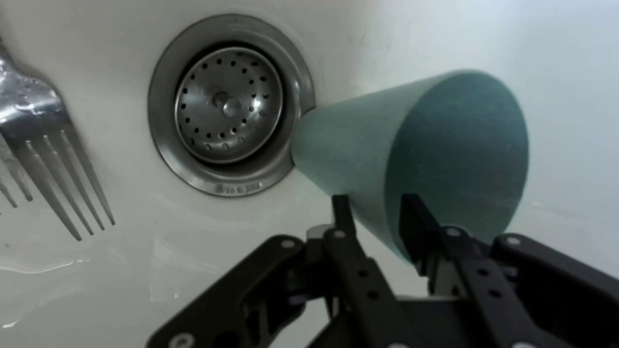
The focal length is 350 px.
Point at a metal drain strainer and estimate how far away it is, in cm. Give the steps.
Location: (228, 94)
Edge pixels: (212, 52), (246, 157)
Size in pixels = √((246 − 212)² + (157 − 52)²) = 110 px
Real size ≈ 7.2 cm
Depth = focal length × real size / size in pixels = 350 × 7.2 / 110 = 22.9 cm
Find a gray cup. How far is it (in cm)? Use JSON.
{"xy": [360, 143], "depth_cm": 15.3}
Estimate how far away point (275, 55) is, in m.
0.229
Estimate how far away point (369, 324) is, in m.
0.075
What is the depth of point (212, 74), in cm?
21.7
